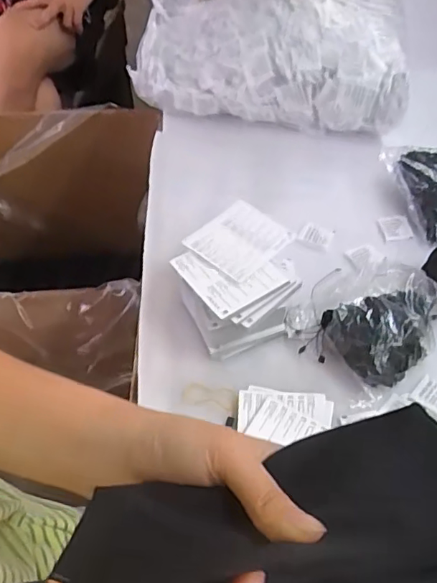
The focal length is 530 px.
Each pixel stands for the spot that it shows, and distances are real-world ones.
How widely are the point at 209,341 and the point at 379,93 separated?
0.486m

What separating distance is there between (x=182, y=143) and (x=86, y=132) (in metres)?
0.512

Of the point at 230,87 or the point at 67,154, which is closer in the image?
the point at 230,87

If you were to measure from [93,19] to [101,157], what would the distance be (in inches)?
18.11

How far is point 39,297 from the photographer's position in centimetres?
87.1

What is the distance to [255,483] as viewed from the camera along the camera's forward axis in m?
0.212

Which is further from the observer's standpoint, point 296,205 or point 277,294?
point 296,205

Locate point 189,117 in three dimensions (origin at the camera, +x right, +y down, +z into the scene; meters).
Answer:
(-0.046, -0.276, 0.887)

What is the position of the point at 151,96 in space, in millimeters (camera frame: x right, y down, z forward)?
(-105, -307, 887)

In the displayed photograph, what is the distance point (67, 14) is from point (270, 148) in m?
0.763

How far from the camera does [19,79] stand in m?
1.397

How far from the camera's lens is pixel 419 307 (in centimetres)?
54.4

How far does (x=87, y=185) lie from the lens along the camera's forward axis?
1.370 meters

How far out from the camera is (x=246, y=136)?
0.846 metres

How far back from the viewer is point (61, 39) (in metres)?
1.328

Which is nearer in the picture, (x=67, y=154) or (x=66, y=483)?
(x=66, y=483)

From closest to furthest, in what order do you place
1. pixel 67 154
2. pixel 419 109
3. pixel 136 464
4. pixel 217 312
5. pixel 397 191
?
pixel 136 464 < pixel 217 312 < pixel 397 191 < pixel 419 109 < pixel 67 154

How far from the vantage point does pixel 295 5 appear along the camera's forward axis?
2.774 ft

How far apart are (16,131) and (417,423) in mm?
1131

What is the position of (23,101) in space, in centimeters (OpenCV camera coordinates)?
(-49.3, -47.5, 142.8)

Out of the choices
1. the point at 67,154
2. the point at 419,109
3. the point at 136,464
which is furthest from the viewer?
the point at 67,154

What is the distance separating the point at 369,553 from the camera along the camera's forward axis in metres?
0.180

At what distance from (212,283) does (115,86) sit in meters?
1.227
